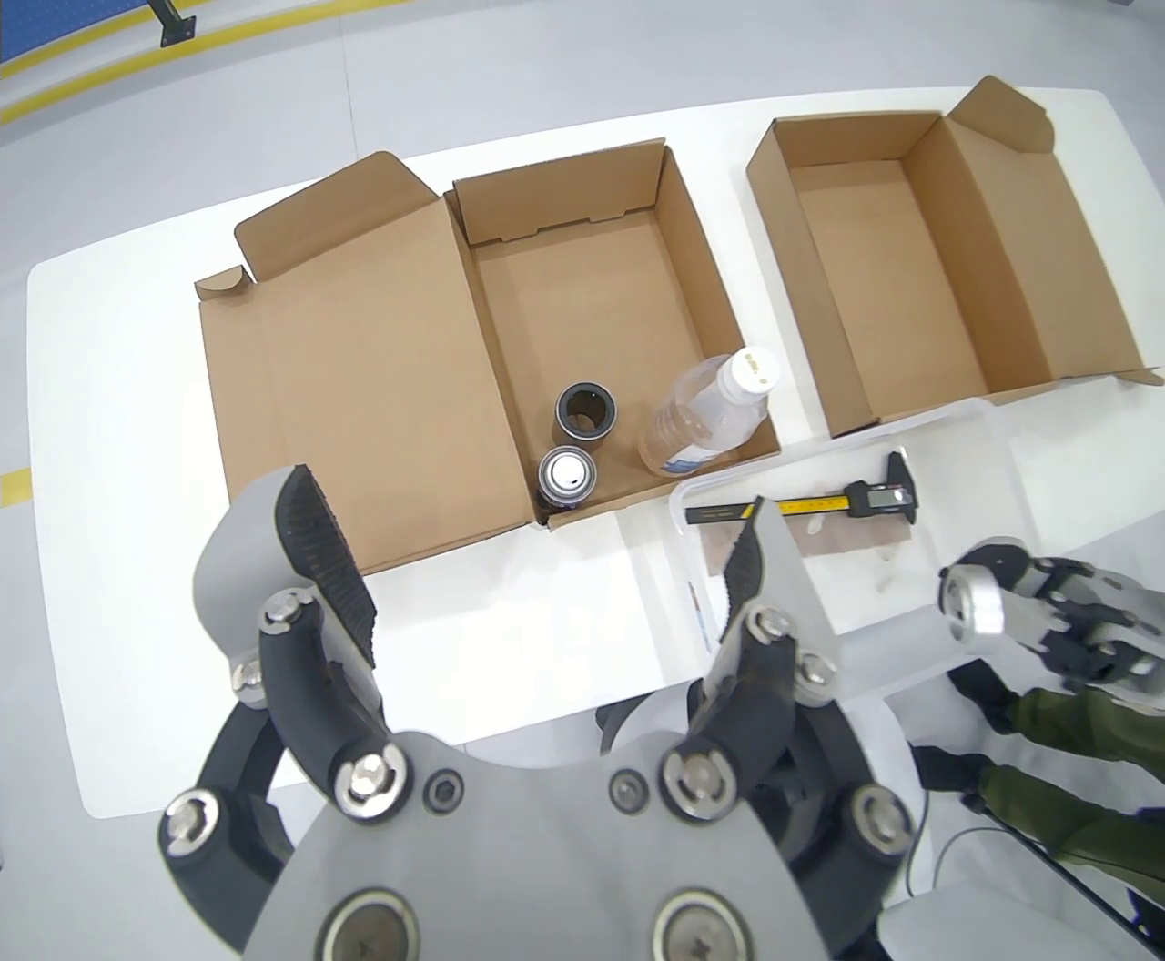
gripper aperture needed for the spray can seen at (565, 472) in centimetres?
4.8
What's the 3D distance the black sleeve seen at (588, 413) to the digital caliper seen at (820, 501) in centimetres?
24.4
